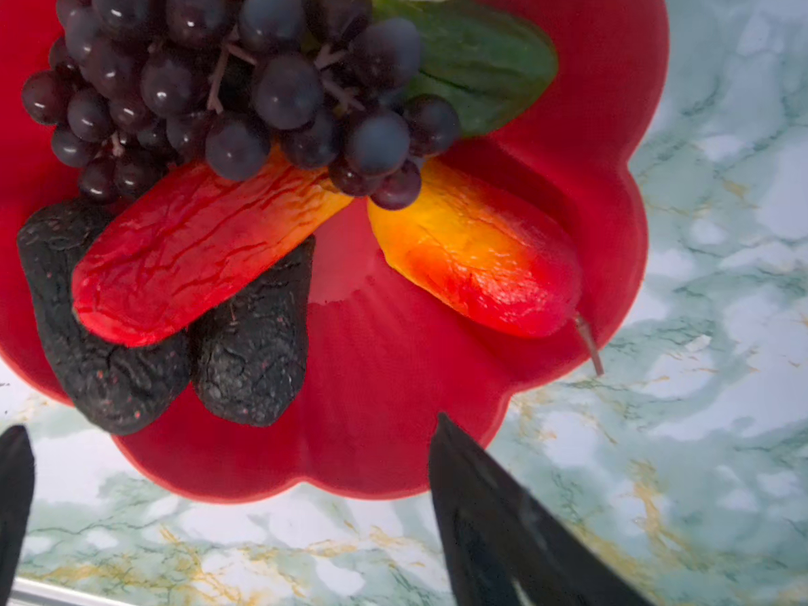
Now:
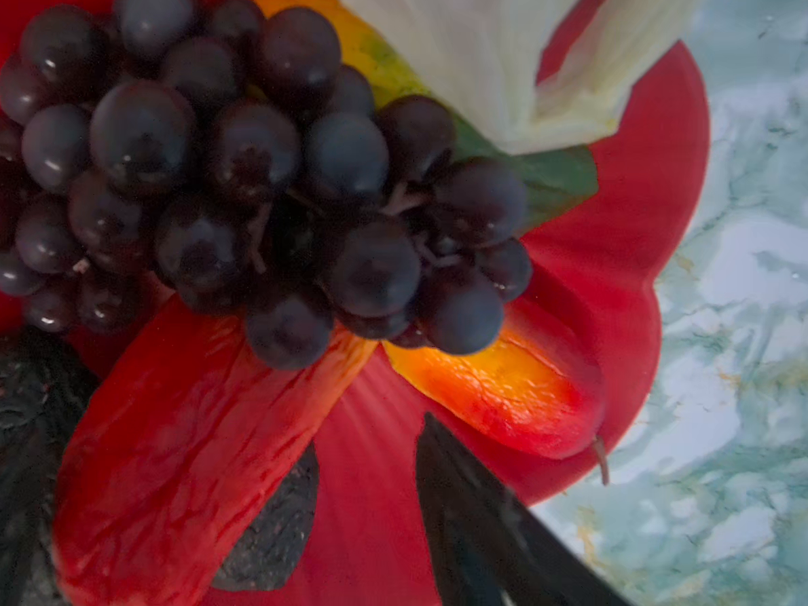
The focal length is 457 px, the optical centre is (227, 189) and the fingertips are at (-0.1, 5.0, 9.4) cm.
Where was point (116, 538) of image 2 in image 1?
[106, 271]
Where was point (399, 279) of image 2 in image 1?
[303, 93]
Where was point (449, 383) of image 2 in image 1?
[427, 261]
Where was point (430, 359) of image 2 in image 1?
[407, 237]
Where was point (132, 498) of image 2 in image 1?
[119, 251]
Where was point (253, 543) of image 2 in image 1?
[243, 371]
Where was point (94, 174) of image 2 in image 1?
[102, 38]
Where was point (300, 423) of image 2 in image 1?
[256, 236]
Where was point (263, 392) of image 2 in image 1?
[223, 204]
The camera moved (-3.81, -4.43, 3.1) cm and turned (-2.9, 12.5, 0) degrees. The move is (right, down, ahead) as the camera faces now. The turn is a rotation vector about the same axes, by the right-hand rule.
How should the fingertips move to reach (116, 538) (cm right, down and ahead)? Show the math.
Match in image 1: (106, 271)
Lens distortion: small
Corrected for the turn = (106, 271) rotated by (2.9, -12.5, 0) degrees = (-8, 253)
Parallax in y = 253 - 538 = -285 px
Pixels from centre = 253 - 189 = 64 px
Depth = (focal length * move down - pixels from centre * move ahead) / parallax = (457 * (-4.43) - 64 * 3.1) / (-285) = (-2024.51 - 198.4) / (-285) = -2222.91 / (-285) = 7.8 cm
Right of the camera: about -1.9 cm
Down from the camera: about 5.6 cm
Offset = (right, down, depth) - fingertips = (-1.9, 5.6, 7.8) - (-0.1, 5.0, 9.4) = (-1.8, 0.6, -1.6) cm
Between the fingers? yes
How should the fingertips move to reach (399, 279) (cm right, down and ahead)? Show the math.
Match in image 1: (303, 93)
Lens distortion: small
Corrected for the turn = (303, 93) rotated by (2.9, -12.5, 0) degrees = (203, 70)
Parallax in y = 70 - 279 = -209 px
Pixels from centre = 70 - 189 = -119 px
Depth = (focal length * move down - pixels from centre * move ahead) / parallax = (457 * (-4.43) - (-119) * 3.1) / (-209) = (-2024.51 - (-368.9)) / (-209) = -1655.61 / (-209) = 7.9 cm
Right of the camera = (x - centre x) * depth / focal length = (399 - 227) * 7.9 / 457 = 3.0 cm
Down from the camera = (y - centre y) * depth / focal length = (279 - 189) * 7.9 / 457 = 1.6 cm
Offset = (right, down, depth) - fingertips = (3.0, 1.6, 7.9) - (-0.1, 5.0, 9.4) = (3.1, -3.4, -1.5) cm
Between the fingers? no
